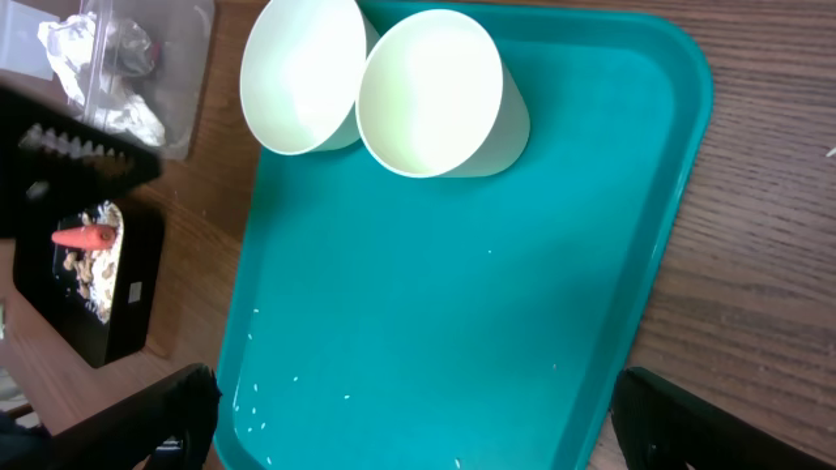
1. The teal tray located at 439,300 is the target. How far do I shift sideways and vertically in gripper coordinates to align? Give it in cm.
Right by 1.6 centimeters; down by 8.9 centimeters
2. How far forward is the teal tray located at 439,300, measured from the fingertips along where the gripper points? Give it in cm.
16.9 centimeters
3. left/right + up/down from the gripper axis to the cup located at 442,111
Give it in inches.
Right by 0.5 inches; up by 1.6 inches
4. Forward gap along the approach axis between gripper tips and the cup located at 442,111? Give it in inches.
5.0 inches
